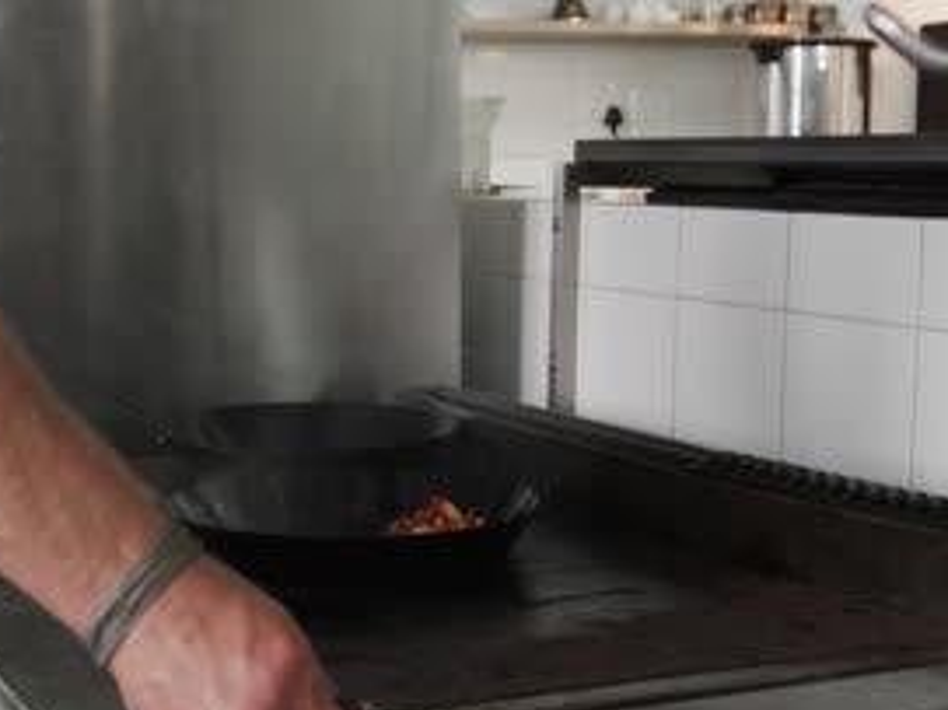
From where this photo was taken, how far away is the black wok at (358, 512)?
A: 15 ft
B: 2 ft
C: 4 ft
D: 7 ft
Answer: D
